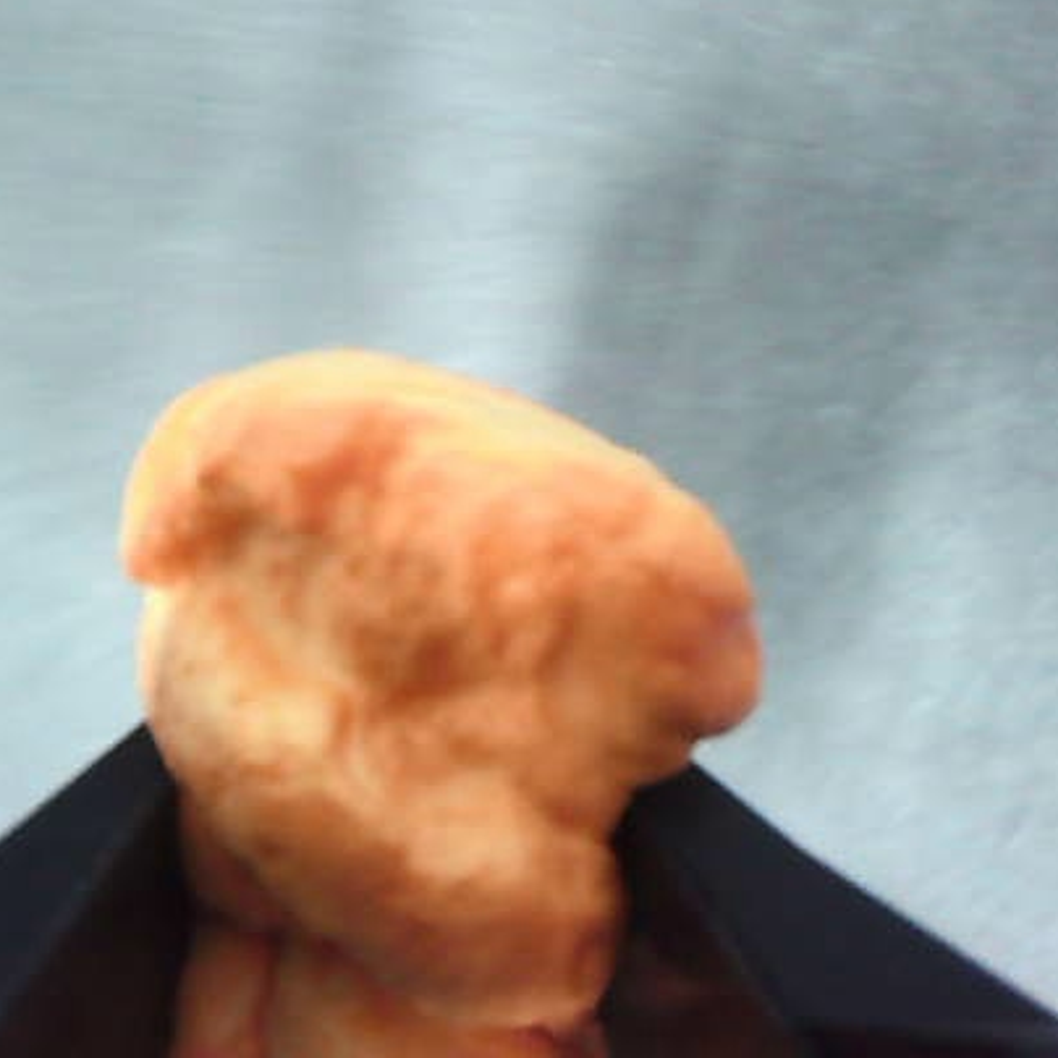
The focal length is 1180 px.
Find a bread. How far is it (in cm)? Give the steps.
Pixel: (430, 679)
Opposite edges: (145, 704), (752, 704)
Size in pixels = 752 - 145 = 607 px
Actual size ≈ 4.5 cm
Distance = focal length * actual size / size in pixels = 1180 * 4.5 / 607 = 8.7 cm
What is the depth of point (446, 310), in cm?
21.5
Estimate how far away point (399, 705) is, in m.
0.081
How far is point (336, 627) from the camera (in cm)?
8.2
